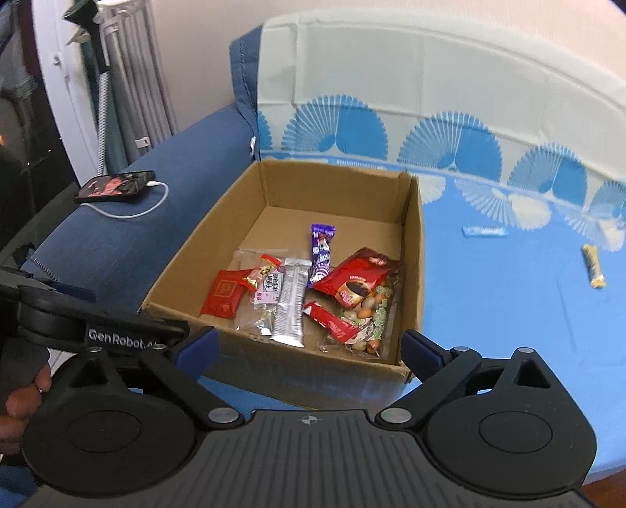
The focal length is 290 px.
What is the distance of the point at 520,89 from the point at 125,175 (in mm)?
862

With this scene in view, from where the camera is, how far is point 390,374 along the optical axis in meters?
0.222

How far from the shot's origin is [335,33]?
1.741 feet

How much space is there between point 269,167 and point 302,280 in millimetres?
226

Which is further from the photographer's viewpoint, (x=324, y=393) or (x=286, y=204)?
(x=286, y=204)

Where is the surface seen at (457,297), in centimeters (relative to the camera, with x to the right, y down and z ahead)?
(22.8, 5.8, 41.4)

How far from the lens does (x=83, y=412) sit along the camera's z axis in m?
0.045

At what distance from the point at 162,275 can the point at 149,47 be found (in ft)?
3.211

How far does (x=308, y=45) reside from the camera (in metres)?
0.561

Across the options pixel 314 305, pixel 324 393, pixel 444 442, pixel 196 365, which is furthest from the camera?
pixel 314 305

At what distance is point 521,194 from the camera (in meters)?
0.591

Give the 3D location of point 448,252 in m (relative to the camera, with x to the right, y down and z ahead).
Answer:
(0.247, -0.015, 0.485)

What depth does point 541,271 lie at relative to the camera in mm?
425

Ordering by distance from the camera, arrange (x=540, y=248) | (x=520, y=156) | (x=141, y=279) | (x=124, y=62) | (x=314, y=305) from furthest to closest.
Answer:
(x=124, y=62) > (x=520, y=156) > (x=540, y=248) > (x=141, y=279) > (x=314, y=305)

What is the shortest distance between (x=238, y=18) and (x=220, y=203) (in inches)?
29.16

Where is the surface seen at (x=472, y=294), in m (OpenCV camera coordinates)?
(0.258, 0.053, 0.414)

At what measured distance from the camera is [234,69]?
0.622 metres

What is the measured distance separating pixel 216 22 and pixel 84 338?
102.9 centimetres

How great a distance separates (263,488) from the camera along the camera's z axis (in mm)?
36

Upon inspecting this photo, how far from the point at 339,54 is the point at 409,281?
557 millimetres

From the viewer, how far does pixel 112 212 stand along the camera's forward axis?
1.219ft

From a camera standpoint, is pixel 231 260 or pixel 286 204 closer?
pixel 231 260

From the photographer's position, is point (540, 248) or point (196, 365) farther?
point (540, 248)
